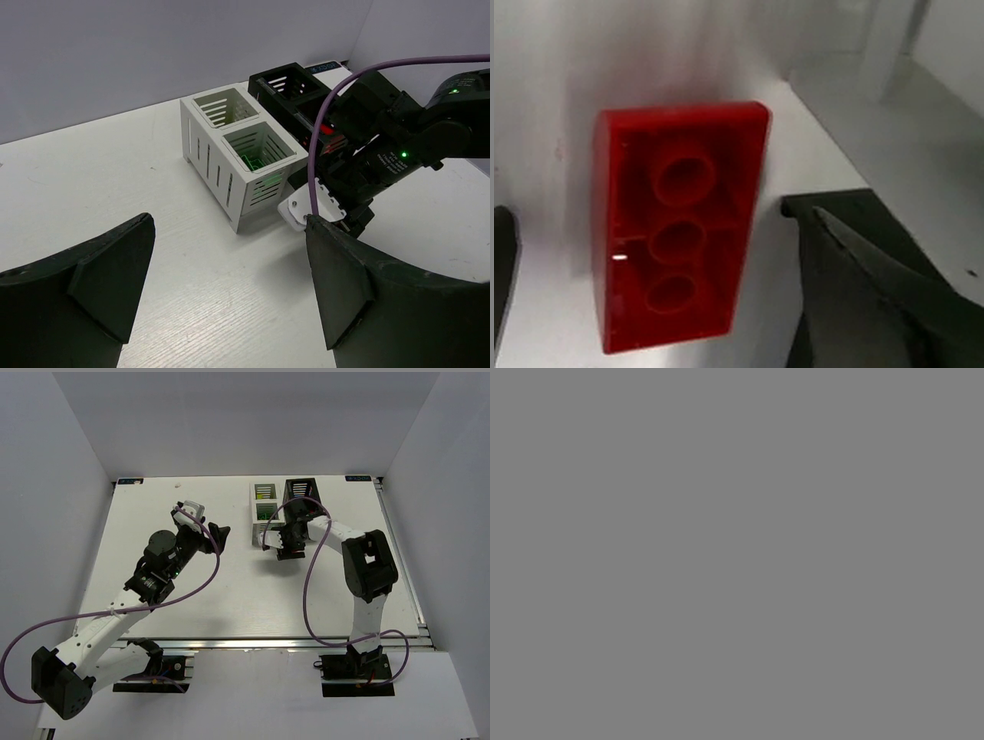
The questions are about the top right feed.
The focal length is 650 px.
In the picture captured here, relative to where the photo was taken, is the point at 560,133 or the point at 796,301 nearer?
the point at 560,133

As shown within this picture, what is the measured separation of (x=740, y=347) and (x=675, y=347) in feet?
0.073

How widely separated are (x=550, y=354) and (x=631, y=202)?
0.243 ft

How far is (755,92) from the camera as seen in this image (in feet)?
0.489

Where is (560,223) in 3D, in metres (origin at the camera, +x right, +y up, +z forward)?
(-0.043, -0.009, 0.153)

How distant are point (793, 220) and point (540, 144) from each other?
7.4 cm

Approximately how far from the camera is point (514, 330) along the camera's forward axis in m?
0.170

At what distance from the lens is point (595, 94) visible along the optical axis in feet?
0.442

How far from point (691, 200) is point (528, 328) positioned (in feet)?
0.232

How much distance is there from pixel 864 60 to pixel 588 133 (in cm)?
6.2

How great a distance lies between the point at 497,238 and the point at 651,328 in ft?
0.137

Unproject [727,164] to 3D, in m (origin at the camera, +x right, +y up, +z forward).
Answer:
(-0.003, 0.004, 0.131)

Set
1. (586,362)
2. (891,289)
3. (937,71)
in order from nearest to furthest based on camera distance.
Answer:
1. (891,289)
2. (937,71)
3. (586,362)

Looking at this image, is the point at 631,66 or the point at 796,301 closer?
the point at 631,66

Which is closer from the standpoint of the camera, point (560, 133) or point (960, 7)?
point (960, 7)

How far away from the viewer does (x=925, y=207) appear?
0.114 metres

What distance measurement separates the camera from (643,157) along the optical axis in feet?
0.408

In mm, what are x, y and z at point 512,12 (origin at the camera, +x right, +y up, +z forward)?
(-43, 32, 117)

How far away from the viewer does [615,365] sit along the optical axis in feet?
0.633

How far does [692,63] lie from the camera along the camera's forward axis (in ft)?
0.455

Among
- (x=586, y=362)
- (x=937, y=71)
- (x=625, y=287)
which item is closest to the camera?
(x=937, y=71)

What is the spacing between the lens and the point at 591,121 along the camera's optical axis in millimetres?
138

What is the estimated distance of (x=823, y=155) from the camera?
0.169 meters
